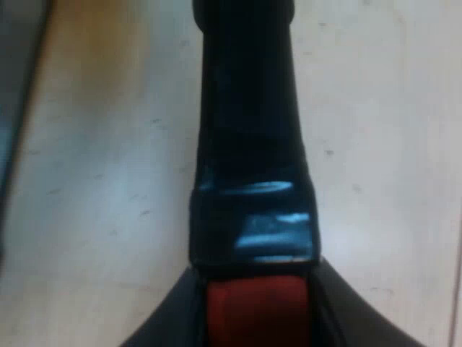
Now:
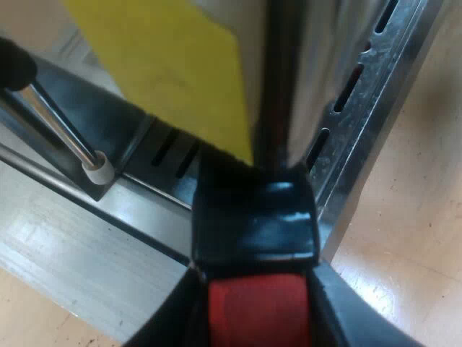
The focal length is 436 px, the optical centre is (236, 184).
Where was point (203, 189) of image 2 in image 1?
moved
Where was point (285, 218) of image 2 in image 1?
moved
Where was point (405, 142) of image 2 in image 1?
[66, 137]
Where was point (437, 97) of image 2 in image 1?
[98, 70]
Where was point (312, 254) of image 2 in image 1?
on the gripper
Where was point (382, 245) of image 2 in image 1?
[55, 276]
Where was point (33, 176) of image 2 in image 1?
out of view
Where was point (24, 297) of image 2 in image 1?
out of view
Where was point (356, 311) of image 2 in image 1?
on the gripper
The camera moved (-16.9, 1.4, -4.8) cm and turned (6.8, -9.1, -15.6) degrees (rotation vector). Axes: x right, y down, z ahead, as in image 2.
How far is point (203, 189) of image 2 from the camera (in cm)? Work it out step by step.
In image 1: it moved, so can't triangulate
Depth ≈ 9.4 cm
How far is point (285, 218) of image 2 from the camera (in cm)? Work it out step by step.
In image 1: it moved, so can't triangulate
Depth ≈ 9.2 cm
